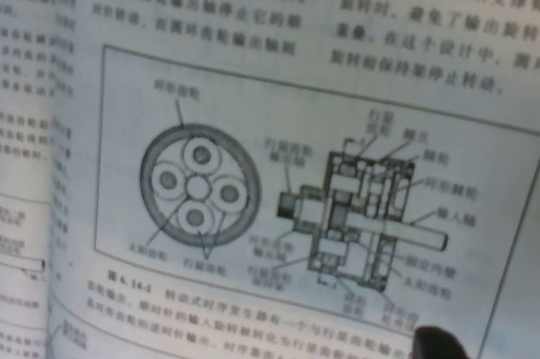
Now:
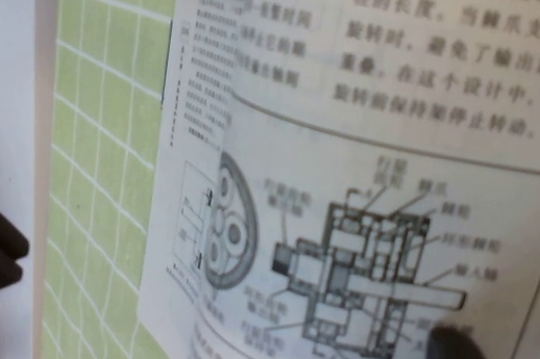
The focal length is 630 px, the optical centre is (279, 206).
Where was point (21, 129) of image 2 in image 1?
out of view
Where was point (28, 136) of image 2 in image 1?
out of view
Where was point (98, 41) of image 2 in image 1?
out of view
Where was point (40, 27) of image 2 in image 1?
out of view
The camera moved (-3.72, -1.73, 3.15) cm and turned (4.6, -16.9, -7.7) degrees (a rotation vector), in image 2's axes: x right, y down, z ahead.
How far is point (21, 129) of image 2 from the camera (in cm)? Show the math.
Match in image 1: out of view, so can't triangulate
Depth by eye ~ 59.0 cm
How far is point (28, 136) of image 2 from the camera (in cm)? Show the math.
Match in image 1: out of view, so can't triangulate
Depth by eye ~ 57.0 cm
